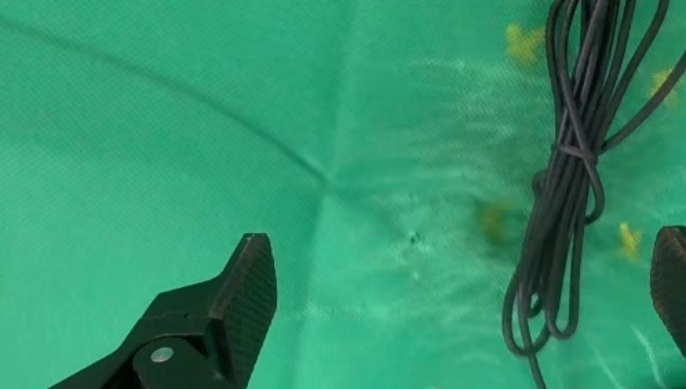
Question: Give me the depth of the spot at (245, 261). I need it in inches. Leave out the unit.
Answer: 5.3

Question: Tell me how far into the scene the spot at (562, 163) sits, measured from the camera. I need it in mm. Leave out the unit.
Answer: 165

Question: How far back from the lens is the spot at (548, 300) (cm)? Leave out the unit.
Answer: 17.7

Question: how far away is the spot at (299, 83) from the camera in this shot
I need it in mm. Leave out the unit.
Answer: 173

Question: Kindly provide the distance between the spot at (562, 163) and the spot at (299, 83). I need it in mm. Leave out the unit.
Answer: 78

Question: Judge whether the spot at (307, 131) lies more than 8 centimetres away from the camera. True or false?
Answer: true

